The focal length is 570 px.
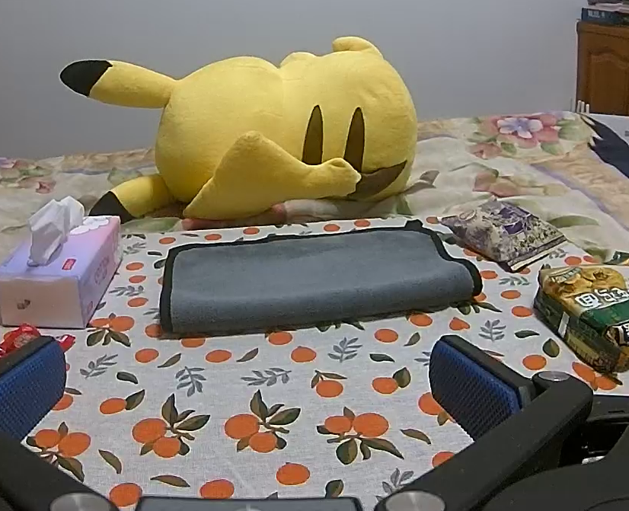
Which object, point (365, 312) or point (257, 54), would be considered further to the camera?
point (257, 54)

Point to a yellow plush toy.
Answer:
[285, 132]

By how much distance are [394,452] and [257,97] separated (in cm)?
55.2

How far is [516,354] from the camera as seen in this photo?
458 millimetres

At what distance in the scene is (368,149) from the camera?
78.5 centimetres

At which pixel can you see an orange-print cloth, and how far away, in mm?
(247,414), 395 mm

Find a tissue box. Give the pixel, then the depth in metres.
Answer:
(60, 273), 0.473 metres

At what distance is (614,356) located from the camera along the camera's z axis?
16.12 inches

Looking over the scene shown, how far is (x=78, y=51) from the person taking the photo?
1.648 metres

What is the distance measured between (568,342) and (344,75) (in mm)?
501

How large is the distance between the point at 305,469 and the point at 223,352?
0.500ft

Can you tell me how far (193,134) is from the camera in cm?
74.0

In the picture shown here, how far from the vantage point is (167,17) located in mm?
1656

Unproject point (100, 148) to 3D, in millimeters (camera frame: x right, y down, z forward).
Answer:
(-718, -356, 1795)

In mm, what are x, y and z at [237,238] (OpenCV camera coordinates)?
(-94, -20, 691)

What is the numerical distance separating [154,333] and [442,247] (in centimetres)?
32.8

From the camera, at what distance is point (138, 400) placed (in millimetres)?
405

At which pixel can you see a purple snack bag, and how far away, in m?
(506, 233), 0.624 m

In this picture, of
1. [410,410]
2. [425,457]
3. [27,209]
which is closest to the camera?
[425,457]

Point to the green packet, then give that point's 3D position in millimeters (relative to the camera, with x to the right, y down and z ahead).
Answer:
[620,311], at (263, 52, 434)

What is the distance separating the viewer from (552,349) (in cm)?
45.2

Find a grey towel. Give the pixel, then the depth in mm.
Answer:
[315, 281], 547 mm

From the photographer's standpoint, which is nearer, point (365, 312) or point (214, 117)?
point (365, 312)
